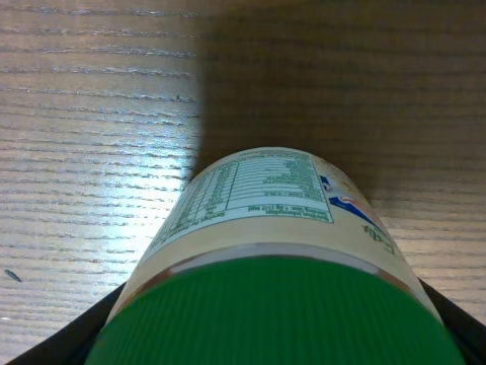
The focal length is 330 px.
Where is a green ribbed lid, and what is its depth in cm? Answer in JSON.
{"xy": [276, 310], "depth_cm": 4.6}
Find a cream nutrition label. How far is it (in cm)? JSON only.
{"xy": [263, 184], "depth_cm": 7.6}
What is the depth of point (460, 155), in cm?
10.6
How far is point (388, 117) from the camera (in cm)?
10.2
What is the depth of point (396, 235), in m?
0.117
